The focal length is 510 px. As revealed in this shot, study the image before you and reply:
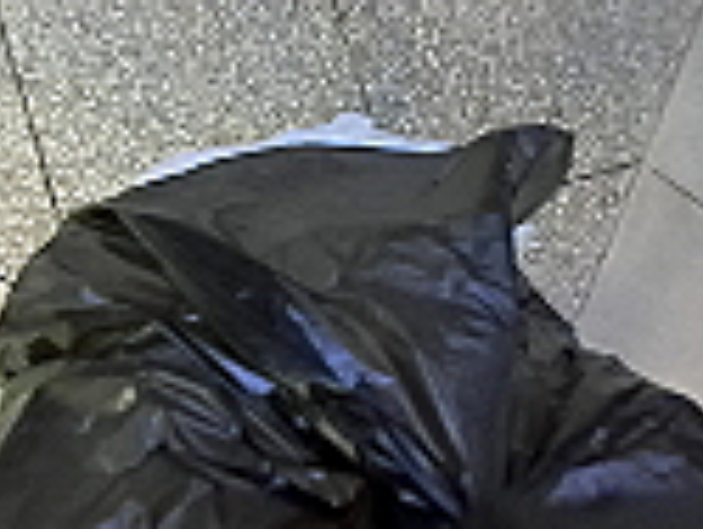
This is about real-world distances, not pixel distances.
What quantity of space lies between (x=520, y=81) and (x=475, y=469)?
39.86 inches

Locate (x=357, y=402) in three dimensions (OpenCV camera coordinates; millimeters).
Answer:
(1, 34, 125)

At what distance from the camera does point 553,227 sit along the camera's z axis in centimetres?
101.3

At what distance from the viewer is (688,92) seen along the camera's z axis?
112.7 cm

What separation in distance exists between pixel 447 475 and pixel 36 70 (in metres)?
0.883

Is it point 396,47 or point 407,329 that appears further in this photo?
point 396,47

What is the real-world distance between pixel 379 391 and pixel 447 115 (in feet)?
2.938

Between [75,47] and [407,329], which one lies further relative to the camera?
[75,47]

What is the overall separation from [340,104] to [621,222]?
0.618 meters

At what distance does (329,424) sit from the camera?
127 mm

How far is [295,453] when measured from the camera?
12.8cm

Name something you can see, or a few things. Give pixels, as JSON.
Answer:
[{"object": "black trash bag", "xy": [278, 312]}]

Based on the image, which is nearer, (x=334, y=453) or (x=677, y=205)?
(x=334, y=453)

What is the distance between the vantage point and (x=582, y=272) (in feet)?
3.357

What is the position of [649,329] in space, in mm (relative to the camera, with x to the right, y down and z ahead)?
(596, 130, 1055)

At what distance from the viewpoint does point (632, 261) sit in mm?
1057

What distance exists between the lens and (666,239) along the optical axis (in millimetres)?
1084

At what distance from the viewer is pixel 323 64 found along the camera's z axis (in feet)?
2.913
